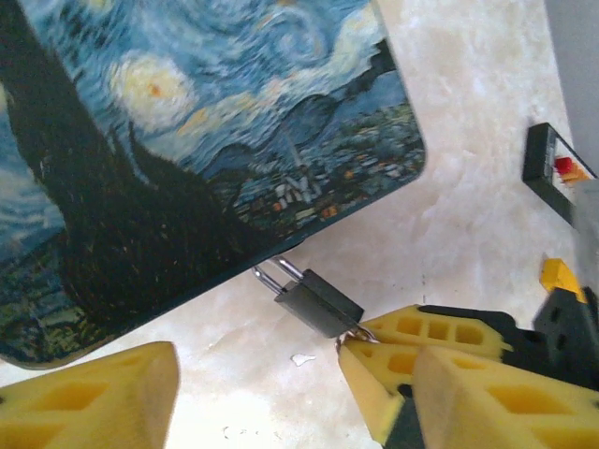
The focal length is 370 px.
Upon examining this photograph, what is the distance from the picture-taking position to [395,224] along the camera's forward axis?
26.6 cm

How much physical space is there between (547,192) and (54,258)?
43.1 centimetres

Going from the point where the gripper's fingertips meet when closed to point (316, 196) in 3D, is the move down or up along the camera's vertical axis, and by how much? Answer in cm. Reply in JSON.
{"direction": "up", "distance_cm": 4.5}

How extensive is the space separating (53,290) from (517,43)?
0.480 m

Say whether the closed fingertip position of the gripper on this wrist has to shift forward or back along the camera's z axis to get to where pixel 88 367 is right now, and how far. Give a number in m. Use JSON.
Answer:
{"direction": "back", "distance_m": 0.017}

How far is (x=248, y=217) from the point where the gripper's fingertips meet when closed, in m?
0.049

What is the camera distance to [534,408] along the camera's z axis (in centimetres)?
7.0

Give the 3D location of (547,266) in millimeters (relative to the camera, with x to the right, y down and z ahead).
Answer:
(261, 40, 373)

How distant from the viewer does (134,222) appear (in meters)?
0.103

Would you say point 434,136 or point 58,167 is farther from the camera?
point 434,136

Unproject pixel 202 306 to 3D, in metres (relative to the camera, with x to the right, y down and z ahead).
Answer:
(-0.046, 0.040, 0.186)

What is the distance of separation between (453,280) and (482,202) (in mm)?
84

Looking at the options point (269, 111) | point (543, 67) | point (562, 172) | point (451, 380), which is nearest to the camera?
point (451, 380)

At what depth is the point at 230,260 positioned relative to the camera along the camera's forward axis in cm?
11.6

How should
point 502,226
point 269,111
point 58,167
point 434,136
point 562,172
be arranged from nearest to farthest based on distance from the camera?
1. point 58,167
2. point 269,111
3. point 434,136
4. point 502,226
5. point 562,172

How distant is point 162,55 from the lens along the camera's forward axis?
0.111 meters

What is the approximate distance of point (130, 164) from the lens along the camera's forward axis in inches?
4.10

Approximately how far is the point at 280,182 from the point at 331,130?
0.100 feet

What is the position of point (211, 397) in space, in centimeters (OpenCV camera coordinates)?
(-4.1, 8.5, 18.3)

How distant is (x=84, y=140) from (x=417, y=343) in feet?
0.453

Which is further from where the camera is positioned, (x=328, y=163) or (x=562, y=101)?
(x=562, y=101)

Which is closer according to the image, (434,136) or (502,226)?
(434,136)

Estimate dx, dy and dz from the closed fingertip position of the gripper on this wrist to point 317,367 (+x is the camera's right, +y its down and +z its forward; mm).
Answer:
(14, 49, 125)

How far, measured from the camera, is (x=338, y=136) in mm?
140

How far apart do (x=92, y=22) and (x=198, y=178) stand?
0.168 feet

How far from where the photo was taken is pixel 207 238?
113mm

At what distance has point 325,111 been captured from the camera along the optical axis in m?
0.138
